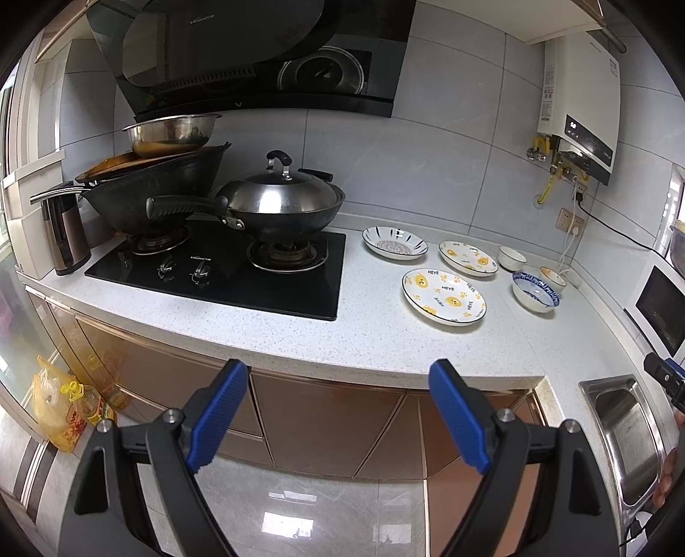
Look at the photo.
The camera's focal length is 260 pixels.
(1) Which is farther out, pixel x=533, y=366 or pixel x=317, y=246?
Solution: pixel x=317, y=246
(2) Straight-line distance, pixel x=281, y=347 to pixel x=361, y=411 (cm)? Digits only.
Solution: 20.4
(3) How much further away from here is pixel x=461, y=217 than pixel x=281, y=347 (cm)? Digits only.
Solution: 38.1
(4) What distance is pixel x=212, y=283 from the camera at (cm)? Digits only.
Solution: 48.0
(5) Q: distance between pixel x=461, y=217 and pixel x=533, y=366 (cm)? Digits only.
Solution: 53.3
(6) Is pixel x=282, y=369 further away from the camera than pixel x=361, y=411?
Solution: No
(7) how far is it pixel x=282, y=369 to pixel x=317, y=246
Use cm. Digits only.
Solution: 35.1
